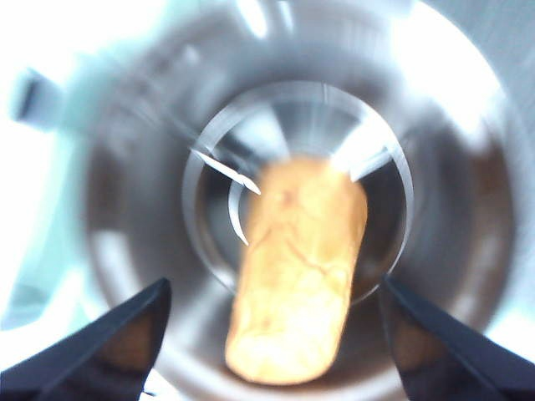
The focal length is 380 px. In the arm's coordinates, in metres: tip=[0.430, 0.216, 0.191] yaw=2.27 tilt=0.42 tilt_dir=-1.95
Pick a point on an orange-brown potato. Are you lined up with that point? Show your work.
Orange-brown potato: at (297, 276)
Going straight down, the gripper lands at: (287, 277)
Gap right in the picture ~ 0.004 m
Gap up in the picture ~ 0.000 m
Picture right, in the arm's axes = (cos(yaw), sin(yaw)) = (cos(2.27), sin(2.27)) = (-0.644, 0.765)
Picture up, in the arm's axes = (-sin(yaw), cos(yaw)) = (-0.765, -0.644)
Move = gap right * picture right + gap up * picture up = 0.004 * (-0.644, 0.765) + 0.000 * (-0.765, -0.644) = (-0.003, 0.003) m
New position = tip + move = (0.430, 0.216) + (-0.003, 0.003) = (0.427, 0.219) m
Distance to move = sqrt((-0.003)**2 + 0.003**2) = 0.004 m
Lined up (within 0.02 m)? 0.004 < 0.02, so yes
